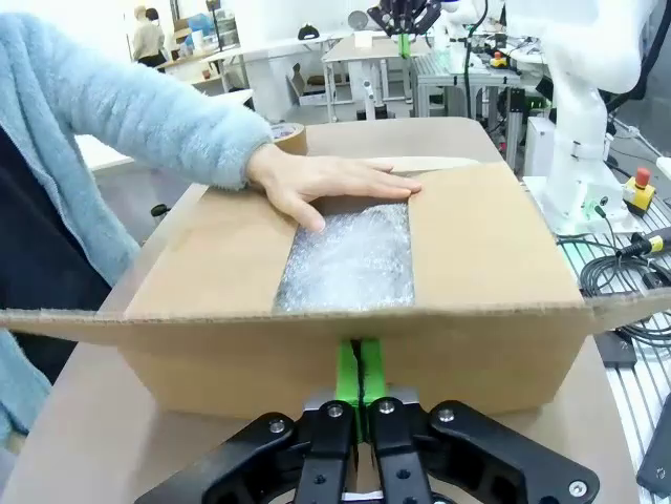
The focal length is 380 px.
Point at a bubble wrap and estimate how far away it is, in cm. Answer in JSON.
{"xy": [352, 267], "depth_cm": 30.7}
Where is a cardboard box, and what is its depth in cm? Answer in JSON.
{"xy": [478, 282], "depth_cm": 26.0}
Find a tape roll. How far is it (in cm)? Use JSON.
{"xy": [289, 135], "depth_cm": 68.7}
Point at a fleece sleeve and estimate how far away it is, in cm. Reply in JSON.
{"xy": [150, 116], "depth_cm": 36.3}
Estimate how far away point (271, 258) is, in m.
0.32
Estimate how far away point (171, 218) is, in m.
0.59
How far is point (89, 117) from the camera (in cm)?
36.8
